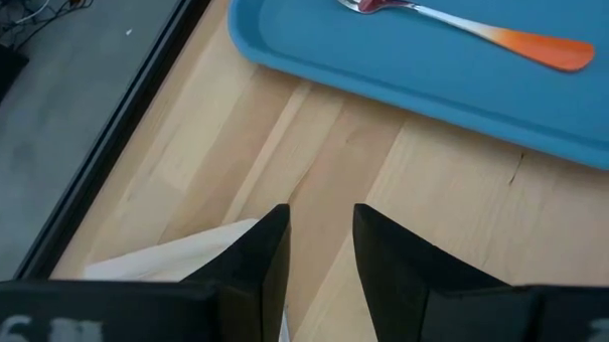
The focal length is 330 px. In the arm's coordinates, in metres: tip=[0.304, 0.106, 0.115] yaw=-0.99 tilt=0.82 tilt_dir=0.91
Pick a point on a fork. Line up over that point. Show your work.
Fork: pixel (565, 54)
Going straight down, the gripper lands at: (365, 262)
Offset right in the image ≈ 0.138 m
Offset up in the image ≈ 0.117 m
Image right, in the arm's axes = (cos(yaw), sin(yaw)) = (cos(-0.99), sin(-0.99)) = (0.549, -0.836)
Image up, in the arm's axes = (-sin(yaw), cos(yaw)) = (0.836, 0.549)
Move = offset right * image right + offset up * image up = 0.138 * (0.549, -0.836) + 0.117 * (0.836, 0.549) = (0.174, -0.051) m
Goal = tip + move = (0.304, 0.106) + (0.174, -0.051) = (0.478, 0.055) m
Length of the move = sqrt(0.174^2 + (-0.051)^2) = 0.181 m
Lined up before moving (within 0.02 m)? 0.181 >= 0.02, so no
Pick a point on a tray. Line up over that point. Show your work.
Tray: pixel (389, 55)
Going straight down, the gripper lands at: (365, 262)
Offset right in the image ≈ 0.034 m
Offset up in the image ≈ 0.151 m
Image right, in the arm's axes = (cos(yaw), sin(yaw)) = (cos(-0.99), sin(-0.99)) = (0.549, -0.836)
Image up, in the arm's axes = (-sin(yaw), cos(yaw)) = (0.836, 0.549)
Move = offset right * image right + offset up * image up = 0.034 * (0.549, -0.836) + 0.151 * (0.836, 0.549) = (0.145, 0.054) m
Goal = tip + move = (0.304, 0.106) + (0.145, 0.054) = (0.449, 0.160) m
Length of the move = sqrt(0.145^2 + 0.054^2) = 0.155 m
Lined up before moving (within 0.02 m)? 0.155 >= 0.02, so no
